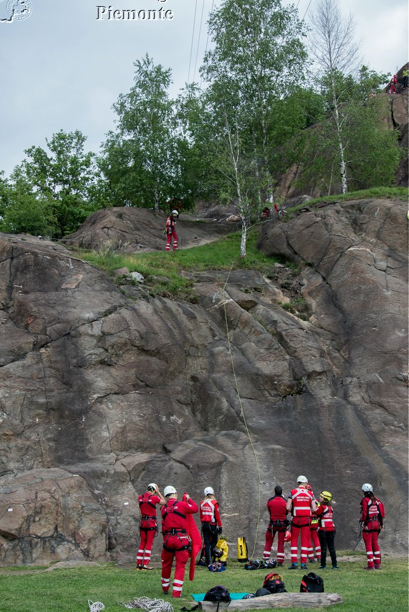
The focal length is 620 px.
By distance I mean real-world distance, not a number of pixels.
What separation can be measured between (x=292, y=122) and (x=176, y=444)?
2817cm

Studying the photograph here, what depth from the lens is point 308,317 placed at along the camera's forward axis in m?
31.1

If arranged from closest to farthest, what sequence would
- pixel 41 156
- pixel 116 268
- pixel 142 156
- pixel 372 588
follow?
pixel 372 588, pixel 116 268, pixel 142 156, pixel 41 156

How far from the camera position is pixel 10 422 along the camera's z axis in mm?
22253

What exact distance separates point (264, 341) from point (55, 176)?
36.2 meters

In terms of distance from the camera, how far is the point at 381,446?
2418cm

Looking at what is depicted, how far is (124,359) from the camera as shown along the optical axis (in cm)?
2589

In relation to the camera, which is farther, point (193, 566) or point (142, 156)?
point (142, 156)

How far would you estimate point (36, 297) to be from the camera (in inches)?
1033

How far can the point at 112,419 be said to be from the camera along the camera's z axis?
2378cm

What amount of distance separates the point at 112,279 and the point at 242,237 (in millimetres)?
10421

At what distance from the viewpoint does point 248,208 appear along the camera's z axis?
126ft

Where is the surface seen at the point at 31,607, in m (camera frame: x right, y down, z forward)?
(-3.20, 5.58, 11.59)

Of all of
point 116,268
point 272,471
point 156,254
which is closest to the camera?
point 272,471

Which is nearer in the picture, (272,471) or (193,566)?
(193,566)

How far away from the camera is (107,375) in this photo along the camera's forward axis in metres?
25.0

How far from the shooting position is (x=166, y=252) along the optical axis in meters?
37.6

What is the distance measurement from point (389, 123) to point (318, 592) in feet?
155

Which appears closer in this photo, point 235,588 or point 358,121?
point 235,588

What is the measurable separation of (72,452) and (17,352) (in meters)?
4.64

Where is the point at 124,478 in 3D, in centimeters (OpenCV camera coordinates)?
(-282, 605, 2189)

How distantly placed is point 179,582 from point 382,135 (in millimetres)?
36556

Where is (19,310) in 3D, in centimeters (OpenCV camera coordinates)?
(-757, 20, 2564)
